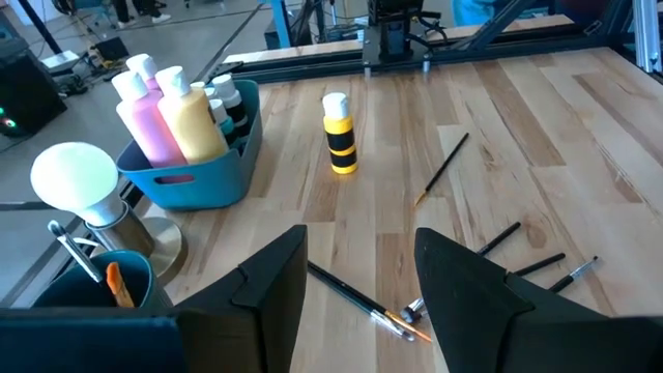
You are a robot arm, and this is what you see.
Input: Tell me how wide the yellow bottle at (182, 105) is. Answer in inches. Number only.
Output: 1.8
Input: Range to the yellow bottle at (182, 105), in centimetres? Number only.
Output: 33.6
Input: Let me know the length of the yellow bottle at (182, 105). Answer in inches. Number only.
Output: 4.0
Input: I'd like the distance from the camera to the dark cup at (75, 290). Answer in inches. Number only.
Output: 9.1
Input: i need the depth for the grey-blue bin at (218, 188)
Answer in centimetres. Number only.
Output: 38.9
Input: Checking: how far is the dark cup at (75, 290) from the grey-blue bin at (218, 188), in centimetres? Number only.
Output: 17.9
